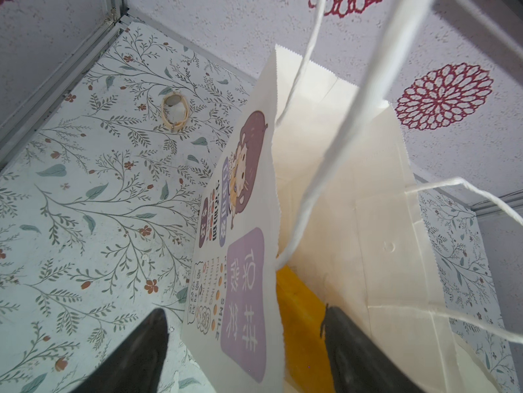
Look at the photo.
Operator: Which way and how far, horizontally and vertically, to line the fingers up with the paper bag at pixel (264, 157), in cm? Just the number. Use signs: + is left and up.
Robot: -1.0, 5.0
Operator: What's the depth to the paper bag at pixel (264, 157), in cm? Just the number.
Robot: 12.4
